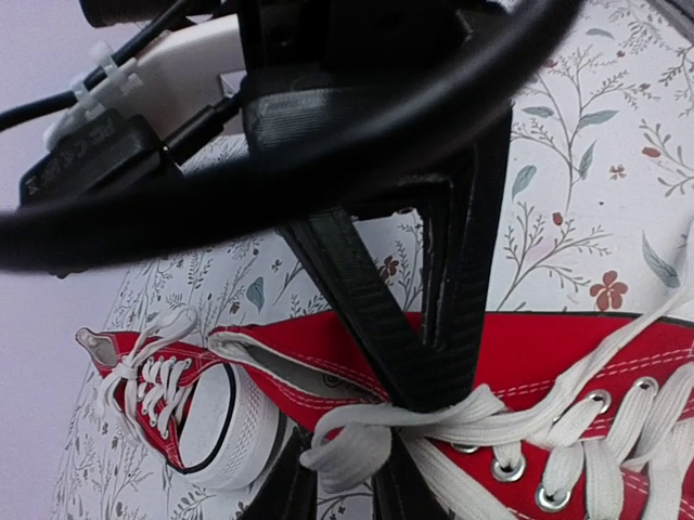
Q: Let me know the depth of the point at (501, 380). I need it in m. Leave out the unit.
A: 0.111
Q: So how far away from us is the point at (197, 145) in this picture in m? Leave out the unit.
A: 0.099
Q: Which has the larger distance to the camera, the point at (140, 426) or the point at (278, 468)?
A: point at (140, 426)
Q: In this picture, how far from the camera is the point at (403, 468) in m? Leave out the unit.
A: 0.070
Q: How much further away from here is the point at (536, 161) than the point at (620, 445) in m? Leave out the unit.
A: 0.117
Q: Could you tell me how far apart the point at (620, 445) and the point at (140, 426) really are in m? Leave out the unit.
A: 0.253
